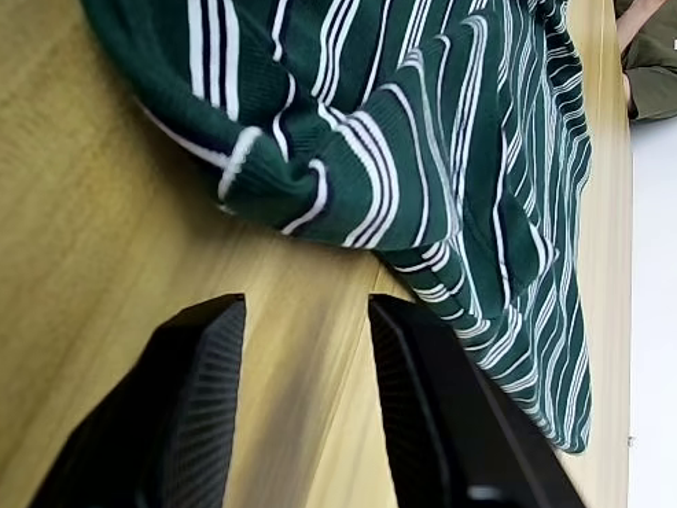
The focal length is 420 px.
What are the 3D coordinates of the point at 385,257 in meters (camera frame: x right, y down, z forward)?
(0.017, 0.001, 0.156)

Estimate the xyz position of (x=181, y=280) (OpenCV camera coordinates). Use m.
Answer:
(-0.036, 0.006, 0.094)

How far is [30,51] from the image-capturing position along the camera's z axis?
0.225 feet

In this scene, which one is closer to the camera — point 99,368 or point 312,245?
point 99,368

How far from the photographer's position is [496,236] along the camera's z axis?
20.9 centimetres

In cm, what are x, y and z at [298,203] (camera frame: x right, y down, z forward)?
(-0.8, -1.1, 8.8)

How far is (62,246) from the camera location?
0.238 feet

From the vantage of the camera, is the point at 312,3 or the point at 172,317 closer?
the point at 172,317

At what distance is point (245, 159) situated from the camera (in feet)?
0.252

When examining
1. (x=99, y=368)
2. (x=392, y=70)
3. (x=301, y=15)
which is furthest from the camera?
(x=392, y=70)

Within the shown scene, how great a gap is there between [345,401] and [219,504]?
0.065m

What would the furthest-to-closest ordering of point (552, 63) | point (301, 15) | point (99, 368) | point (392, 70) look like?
point (552, 63) > point (392, 70) > point (301, 15) > point (99, 368)

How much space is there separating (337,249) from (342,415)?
0.055m

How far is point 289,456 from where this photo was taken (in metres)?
0.116

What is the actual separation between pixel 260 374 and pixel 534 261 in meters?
0.170

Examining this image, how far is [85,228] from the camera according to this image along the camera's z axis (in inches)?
2.99

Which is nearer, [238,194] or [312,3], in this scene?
[238,194]

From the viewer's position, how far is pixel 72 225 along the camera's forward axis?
0.243 ft

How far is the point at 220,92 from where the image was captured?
0.091 meters

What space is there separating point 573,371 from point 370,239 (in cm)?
26.8

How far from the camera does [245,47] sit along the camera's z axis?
0.093 metres

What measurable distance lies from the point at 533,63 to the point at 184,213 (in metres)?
0.293

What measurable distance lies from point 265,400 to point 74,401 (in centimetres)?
4.9
